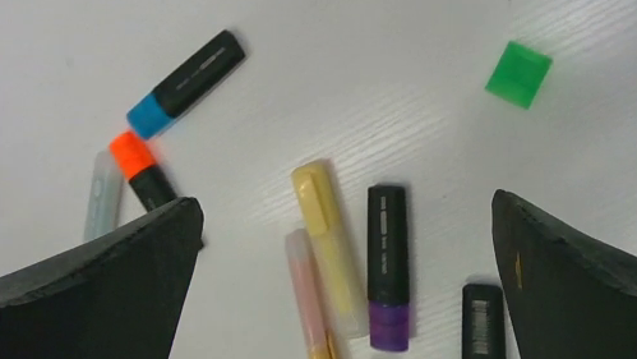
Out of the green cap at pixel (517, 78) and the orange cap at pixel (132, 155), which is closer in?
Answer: green cap
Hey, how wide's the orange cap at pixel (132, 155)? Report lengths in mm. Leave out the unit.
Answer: 24
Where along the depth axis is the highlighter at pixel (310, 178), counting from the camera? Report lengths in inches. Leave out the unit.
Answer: 12.6
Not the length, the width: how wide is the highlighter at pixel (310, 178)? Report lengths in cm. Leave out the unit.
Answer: 2.2
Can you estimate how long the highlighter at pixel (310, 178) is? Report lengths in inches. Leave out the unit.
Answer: 4.6
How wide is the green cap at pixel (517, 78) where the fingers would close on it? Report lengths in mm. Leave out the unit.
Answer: 25
